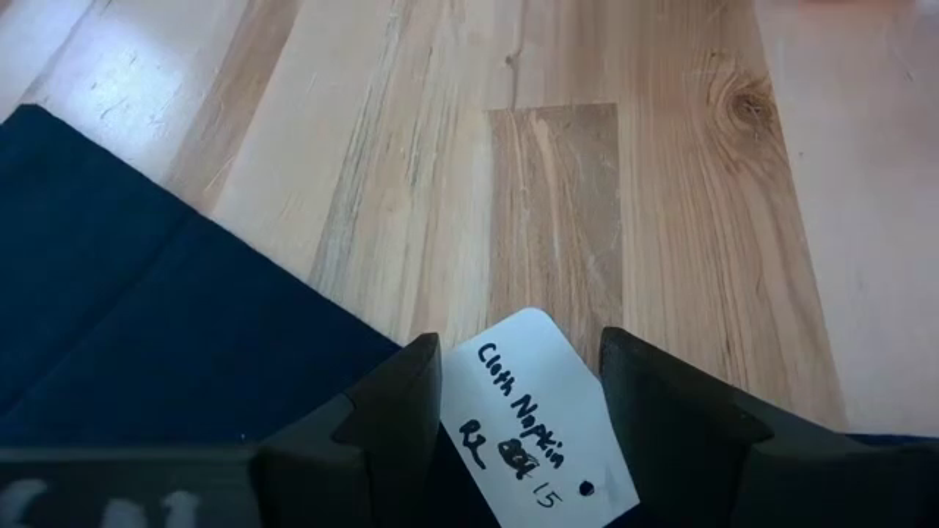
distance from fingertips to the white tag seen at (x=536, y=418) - 16 mm
